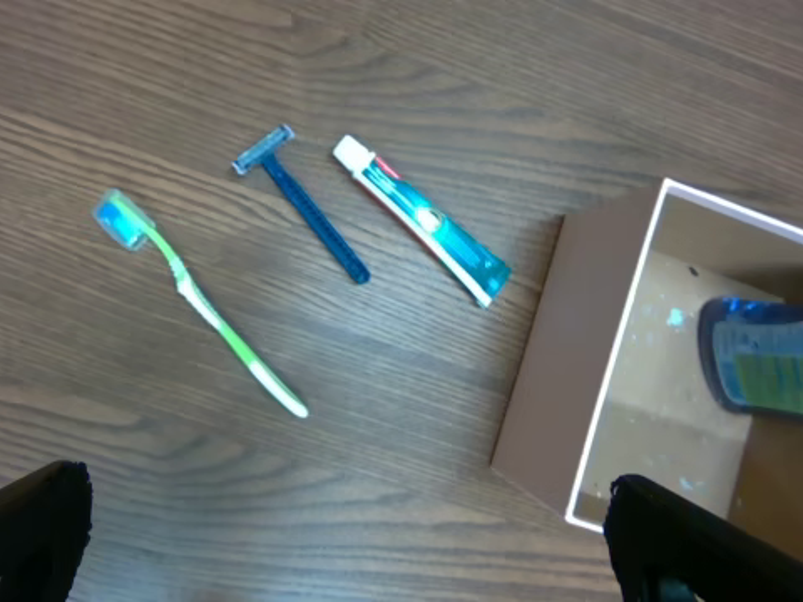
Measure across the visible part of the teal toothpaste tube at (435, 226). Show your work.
True span: about 14.3 cm
Edge pixels: (345, 136), (498, 290)
Span in the image = sqrt((498 - 345)^2 + (290 - 136)^2) = 217 px
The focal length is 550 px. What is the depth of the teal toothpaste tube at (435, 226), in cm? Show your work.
Depth = focal length * true span / span in the image = 550 * 14.3 / 217 = 36.2 cm
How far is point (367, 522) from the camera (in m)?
0.359
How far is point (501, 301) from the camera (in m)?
0.376
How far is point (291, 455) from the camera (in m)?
0.355
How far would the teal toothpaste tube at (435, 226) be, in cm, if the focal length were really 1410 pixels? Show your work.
Depth = focal length * true span / span in the image = 1410 * 14.3 / 217 = 92.9 cm
